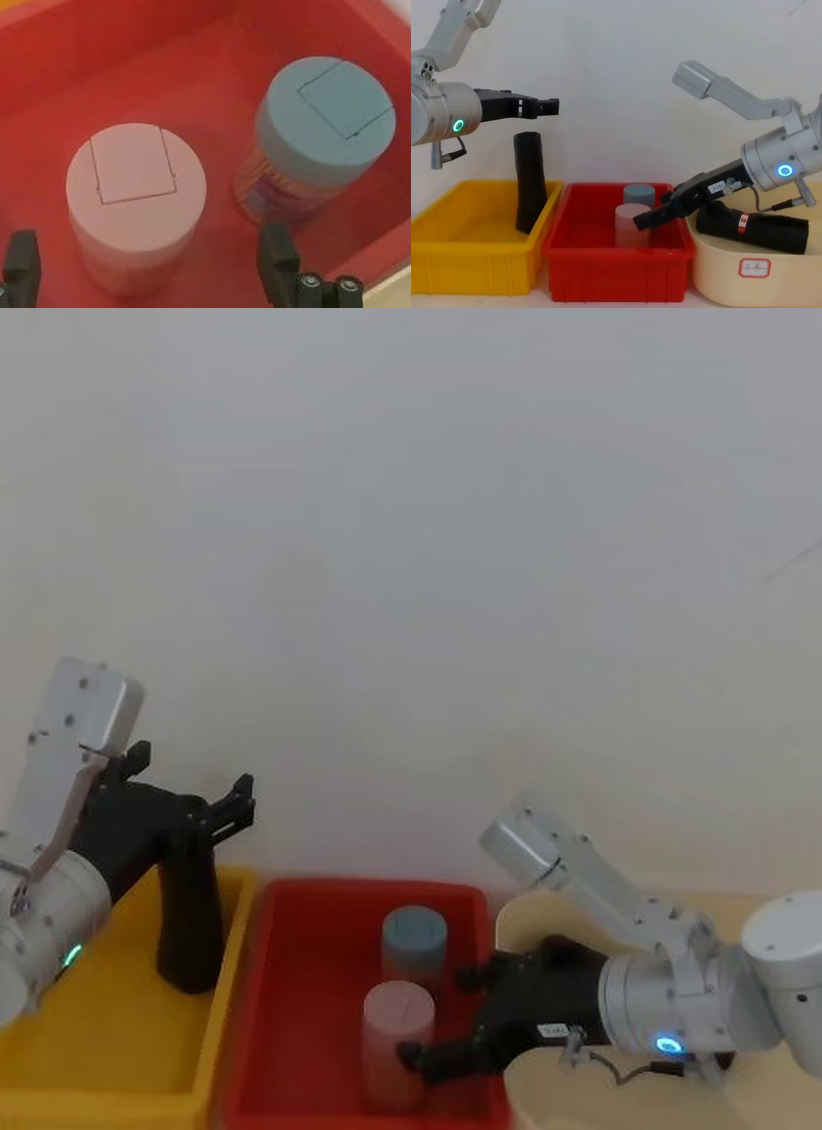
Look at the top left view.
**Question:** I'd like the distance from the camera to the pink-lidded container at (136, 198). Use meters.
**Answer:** 0.176 meters

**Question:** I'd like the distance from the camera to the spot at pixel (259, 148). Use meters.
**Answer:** 0.218 meters

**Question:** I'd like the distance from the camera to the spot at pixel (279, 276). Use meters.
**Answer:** 0.161 meters

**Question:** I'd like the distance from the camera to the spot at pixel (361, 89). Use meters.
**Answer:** 0.210 meters

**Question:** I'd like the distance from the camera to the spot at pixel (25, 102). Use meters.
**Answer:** 0.270 meters

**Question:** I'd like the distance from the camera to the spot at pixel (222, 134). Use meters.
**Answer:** 0.288 meters

